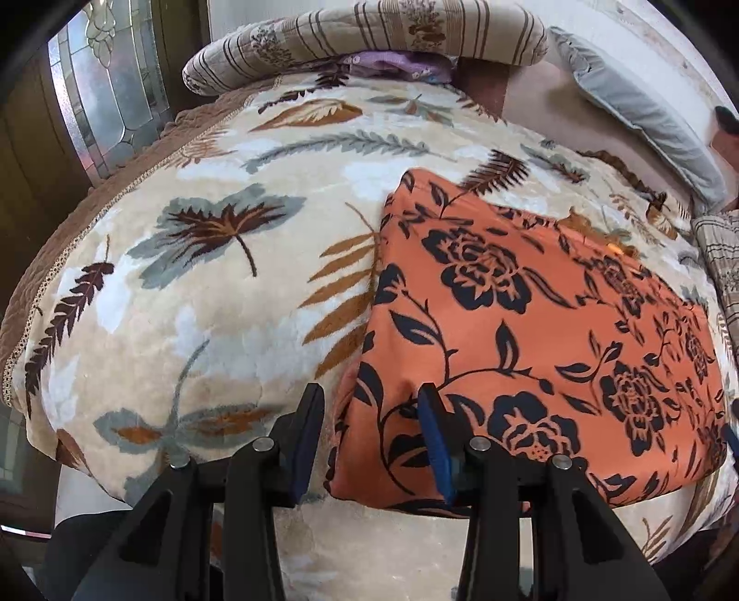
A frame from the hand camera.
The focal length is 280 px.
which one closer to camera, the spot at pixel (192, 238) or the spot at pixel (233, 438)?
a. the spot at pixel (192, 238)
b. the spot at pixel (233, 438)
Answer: b. the spot at pixel (233, 438)
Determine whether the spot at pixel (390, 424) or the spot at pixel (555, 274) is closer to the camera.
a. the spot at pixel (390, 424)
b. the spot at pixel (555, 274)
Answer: a. the spot at pixel (390, 424)
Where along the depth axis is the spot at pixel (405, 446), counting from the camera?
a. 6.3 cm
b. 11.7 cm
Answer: b. 11.7 cm
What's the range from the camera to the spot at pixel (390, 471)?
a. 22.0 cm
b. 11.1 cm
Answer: b. 11.1 cm
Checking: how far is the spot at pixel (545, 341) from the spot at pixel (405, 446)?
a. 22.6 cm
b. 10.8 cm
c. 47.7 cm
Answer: b. 10.8 cm
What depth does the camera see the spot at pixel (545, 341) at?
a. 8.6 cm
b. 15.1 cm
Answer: b. 15.1 cm
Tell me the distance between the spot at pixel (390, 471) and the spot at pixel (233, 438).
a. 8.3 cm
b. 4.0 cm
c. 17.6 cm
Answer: a. 8.3 cm
